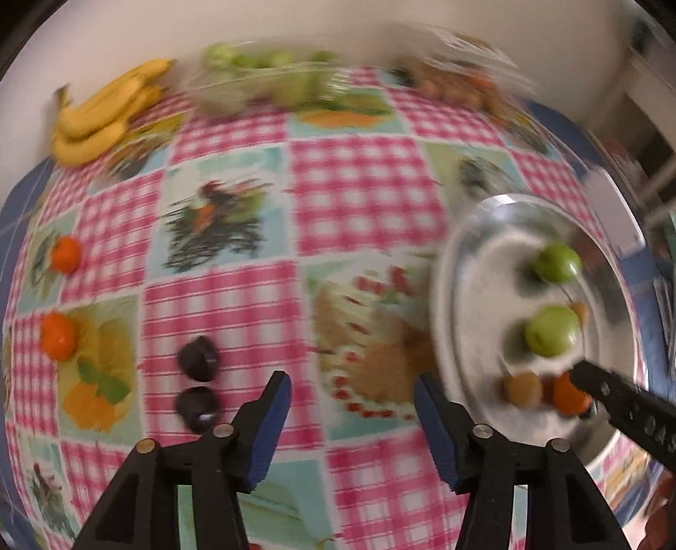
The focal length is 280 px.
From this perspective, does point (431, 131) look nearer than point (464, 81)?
Yes

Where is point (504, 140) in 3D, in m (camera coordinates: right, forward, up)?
(0.194, 0.260, 0.167)

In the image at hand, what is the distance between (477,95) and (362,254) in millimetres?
299

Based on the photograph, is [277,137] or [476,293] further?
[277,137]

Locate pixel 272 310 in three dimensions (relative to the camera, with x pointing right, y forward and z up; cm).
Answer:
(-4.1, 17.0, -2.2)

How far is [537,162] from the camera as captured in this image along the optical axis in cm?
25.3

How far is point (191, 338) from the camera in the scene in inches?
6.28

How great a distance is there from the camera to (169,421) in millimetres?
136

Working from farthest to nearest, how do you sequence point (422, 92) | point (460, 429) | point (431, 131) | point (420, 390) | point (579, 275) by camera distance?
1. point (422, 92)
2. point (431, 131)
3. point (579, 275)
4. point (420, 390)
5. point (460, 429)

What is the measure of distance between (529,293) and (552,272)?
27 millimetres

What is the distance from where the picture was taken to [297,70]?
0.687 ft

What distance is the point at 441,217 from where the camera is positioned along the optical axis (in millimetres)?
206

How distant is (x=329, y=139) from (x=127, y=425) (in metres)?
0.283

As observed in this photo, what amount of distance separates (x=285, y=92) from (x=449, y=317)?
0.828 feet

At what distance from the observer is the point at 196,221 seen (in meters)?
0.195

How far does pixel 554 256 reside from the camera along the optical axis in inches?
6.49

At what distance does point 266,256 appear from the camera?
18.5 cm

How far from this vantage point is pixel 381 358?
161 millimetres

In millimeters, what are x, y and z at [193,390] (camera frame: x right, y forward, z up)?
(-82, 132, -63)

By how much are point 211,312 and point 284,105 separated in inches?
8.66

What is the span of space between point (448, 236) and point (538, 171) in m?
0.211

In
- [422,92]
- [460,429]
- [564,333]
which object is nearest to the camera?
[460,429]

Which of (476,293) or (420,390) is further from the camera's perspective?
(476,293)
